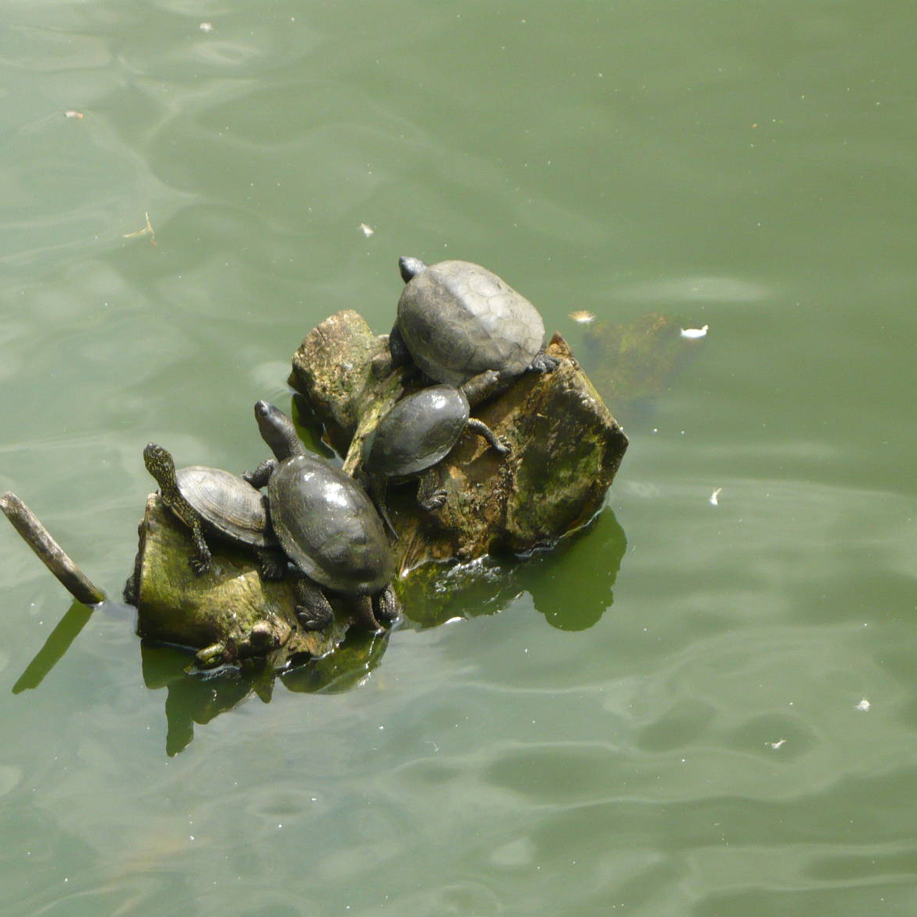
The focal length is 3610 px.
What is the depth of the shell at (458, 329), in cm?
408.0
